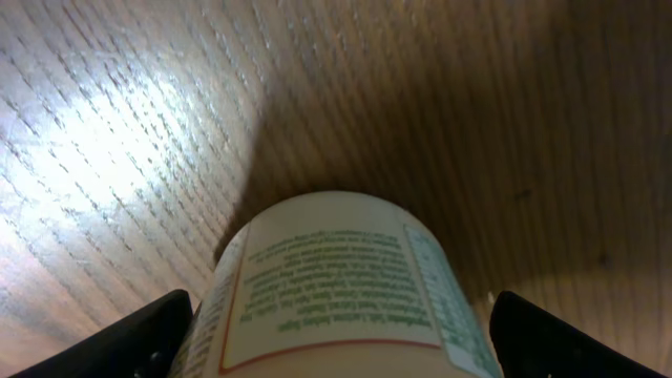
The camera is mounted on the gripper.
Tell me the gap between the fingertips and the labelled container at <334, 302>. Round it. 4 cm.
